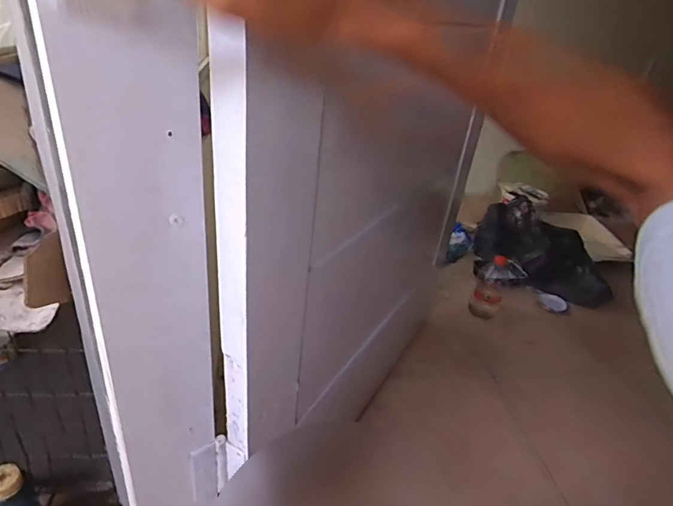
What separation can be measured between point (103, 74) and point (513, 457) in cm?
98.7

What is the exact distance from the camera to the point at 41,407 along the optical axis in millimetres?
686

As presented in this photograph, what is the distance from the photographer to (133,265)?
0.389 m

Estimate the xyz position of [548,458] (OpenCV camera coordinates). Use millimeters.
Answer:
(451, 436, 948)

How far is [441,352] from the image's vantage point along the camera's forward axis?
1194 millimetres

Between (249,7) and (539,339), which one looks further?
(539,339)

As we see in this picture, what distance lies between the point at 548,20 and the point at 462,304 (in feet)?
2.693

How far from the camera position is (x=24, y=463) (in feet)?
2.433

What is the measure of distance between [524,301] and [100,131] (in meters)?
1.368

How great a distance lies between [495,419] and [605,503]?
24.9 centimetres

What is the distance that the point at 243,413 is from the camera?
1.713 ft

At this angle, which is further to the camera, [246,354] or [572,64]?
[246,354]

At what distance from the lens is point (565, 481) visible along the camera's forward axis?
91.1cm

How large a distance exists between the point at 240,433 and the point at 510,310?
3.596 feet

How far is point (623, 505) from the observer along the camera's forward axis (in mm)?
914

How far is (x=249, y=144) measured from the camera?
360 mm

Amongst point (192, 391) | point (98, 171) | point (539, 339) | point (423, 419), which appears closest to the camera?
point (98, 171)

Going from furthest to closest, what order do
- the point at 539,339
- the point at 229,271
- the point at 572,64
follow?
the point at 539,339 > the point at 229,271 > the point at 572,64

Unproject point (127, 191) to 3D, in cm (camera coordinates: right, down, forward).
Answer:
(-16.8, -4.9, 35.8)

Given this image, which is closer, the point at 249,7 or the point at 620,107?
the point at 249,7

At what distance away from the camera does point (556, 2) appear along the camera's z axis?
1.051m

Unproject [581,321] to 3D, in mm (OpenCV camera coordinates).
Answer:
(760, 211, 1382)

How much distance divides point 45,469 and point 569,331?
1.361m
